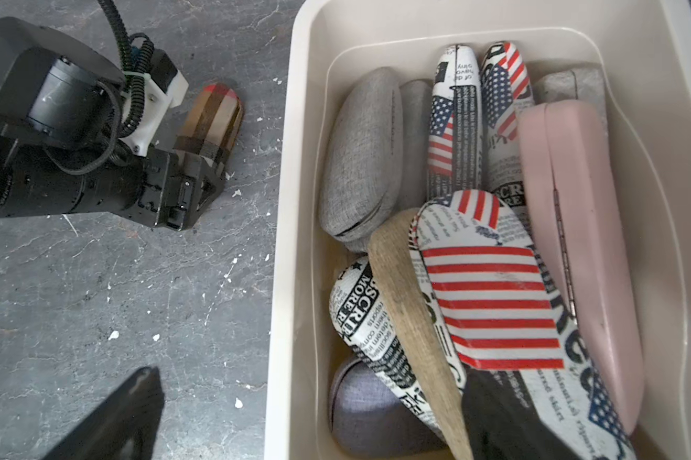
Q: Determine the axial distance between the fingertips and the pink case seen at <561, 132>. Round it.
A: 11 cm.
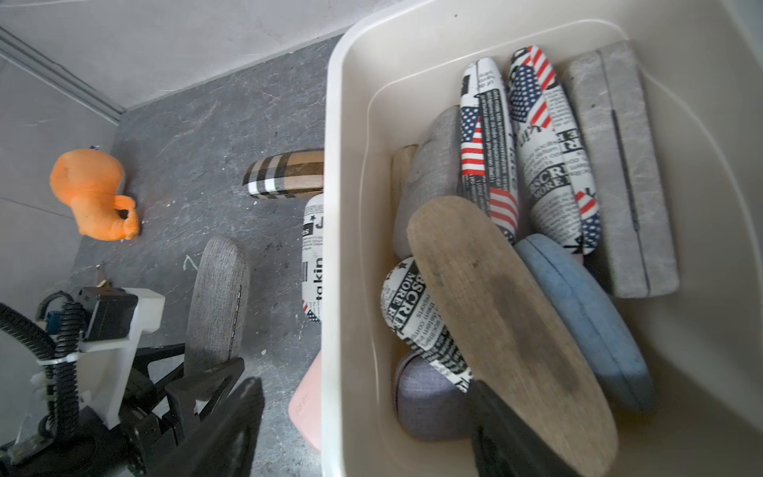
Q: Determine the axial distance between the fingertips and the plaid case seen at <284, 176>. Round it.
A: 32 cm.
